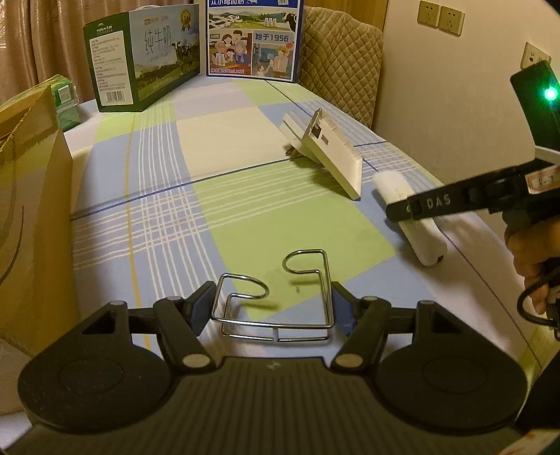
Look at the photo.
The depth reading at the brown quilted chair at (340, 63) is 0.67 meters.
